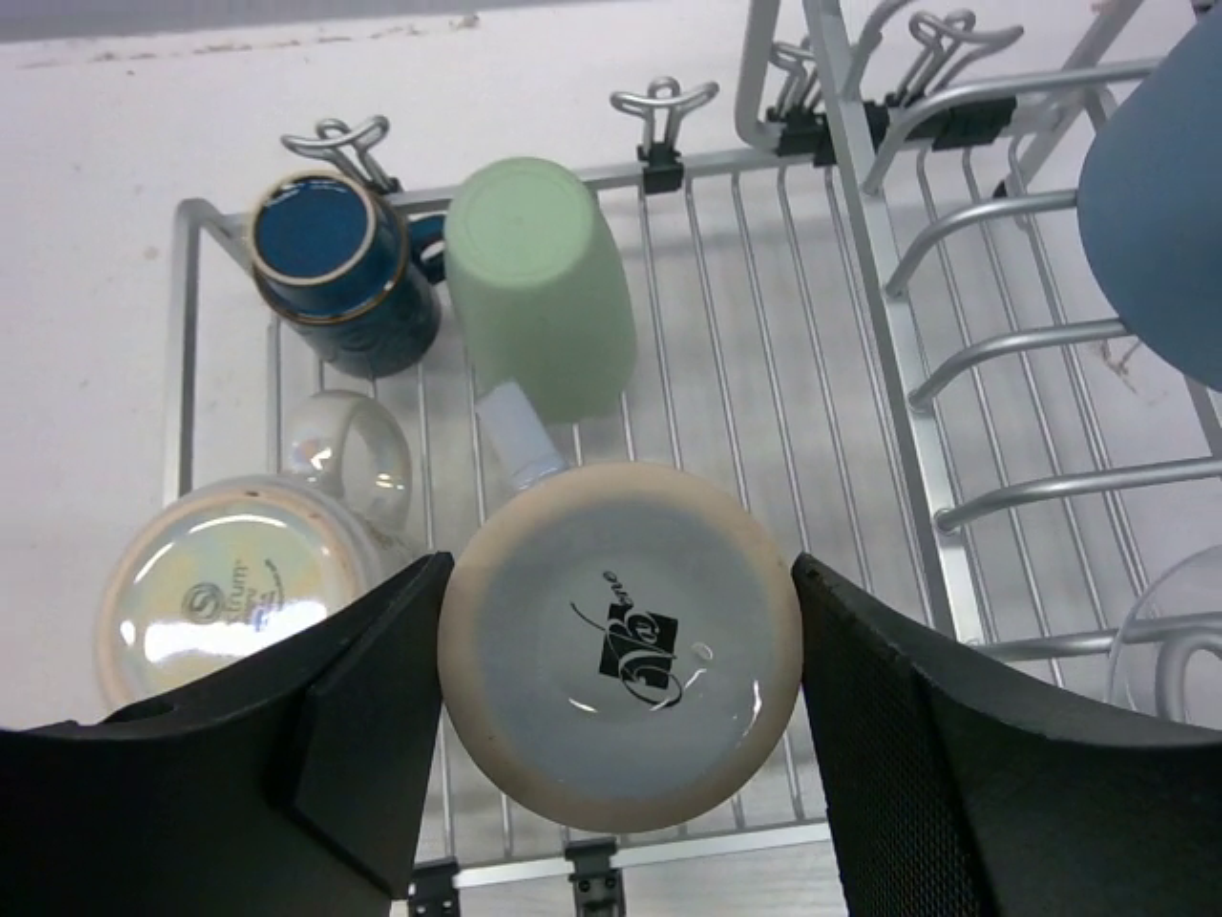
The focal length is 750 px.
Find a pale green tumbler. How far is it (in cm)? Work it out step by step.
Pixel: (545, 287)
Opposite edges: (454, 312), (623, 270)
Size in pixels = √((623 - 454)² + (312 - 270)²) = 174 px
Actual size ≈ 6.4 cm
Depth = focal length × actual size / size in pixels = 750 × 6.4 / 174 = 27.6 cm
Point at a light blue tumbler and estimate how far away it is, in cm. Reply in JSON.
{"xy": [1169, 191], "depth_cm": 13.1}
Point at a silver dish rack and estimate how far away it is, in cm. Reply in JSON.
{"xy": [184, 344], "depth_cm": 30.8}
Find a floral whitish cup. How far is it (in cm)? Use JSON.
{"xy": [231, 598], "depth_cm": 21.5}
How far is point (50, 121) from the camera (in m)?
0.459
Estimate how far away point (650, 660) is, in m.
0.138
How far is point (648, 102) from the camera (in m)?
0.308
